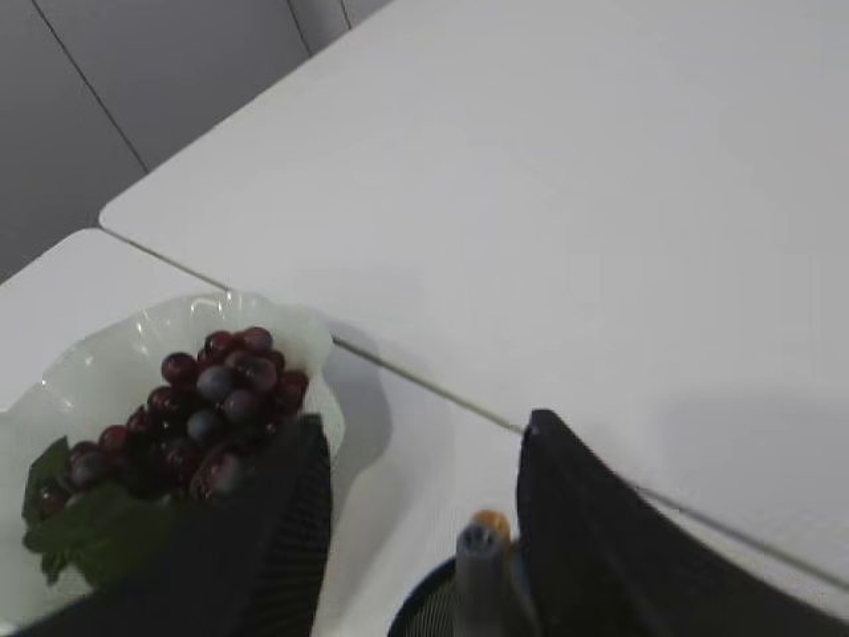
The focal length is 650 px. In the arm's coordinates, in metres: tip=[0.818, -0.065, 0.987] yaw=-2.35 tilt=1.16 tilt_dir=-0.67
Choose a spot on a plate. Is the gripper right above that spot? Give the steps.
Plate: at (100, 365)
Where the gripper would land: (490, 572)
Gap right in the picture: about -0.258 m
Gap up in the picture: about 0.190 m
Picture right, in the arm's axes = (cos(yaw), sin(yaw)) = (cos(-2.35), sin(-2.35)) = (-0.703, -0.711)
Picture up, in the arm's axes = (-sin(yaw), cos(yaw)) = (0.711, -0.703)
Move = gap right * picture right + gap up * picture up = -0.258 * (-0.703, -0.711) + 0.190 * (0.711, -0.703) = (0.316, 0.050) m
Goal = tip + move = (0.818, -0.065) + (0.316, 0.050) = (1.134, -0.015) m
Distance to move = sqrt(0.316^2 + 0.050^2) = 0.320 m
Lined up (within 0.02 m)? 0.320 >= 0.02, so no
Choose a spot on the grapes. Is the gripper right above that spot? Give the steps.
Grapes: at (198, 406)
Where the gripper would land: (490, 572)
Gap right in the picture: about -0.163 m
Gap up in the picture: about 0.130 m
Picture right, in the arm's axes = (cos(yaw), sin(yaw)) = (cos(-2.35), sin(-2.35)) = (-0.703, -0.711)
Picture up, in the arm's axes = (-sin(yaw), cos(yaw)) = (0.711, -0.703)
Move = gap right * picture right + gap up * picture up = -0.163 * (-0.703, -0.711) + 0.130 * (0.711, -0.703) = (0.207, 0.025) m
Goal = tip + move = (0.818, -0.065) + (0.207, 0.025) = (1.025, -0.040) m
Distance to move = sqrt(0.207^2 + 0.025^2) = 0.209 m
Lined up (within 0.02 m)? 0.209 >= 0.02, so no
